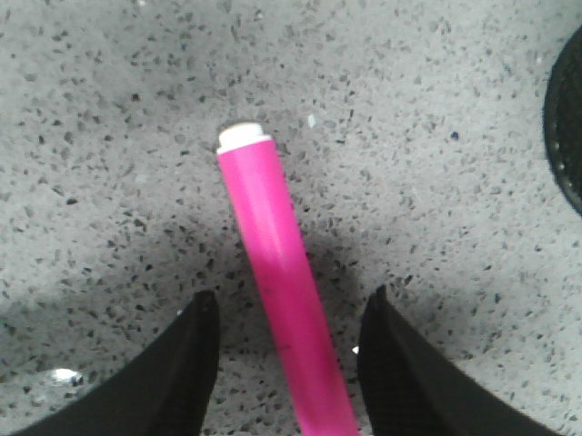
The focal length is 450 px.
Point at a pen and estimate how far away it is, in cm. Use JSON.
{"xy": [277, 291], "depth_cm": 11.7}
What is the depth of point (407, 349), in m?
0.087
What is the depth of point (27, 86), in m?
0.118
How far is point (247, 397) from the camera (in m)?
0.130
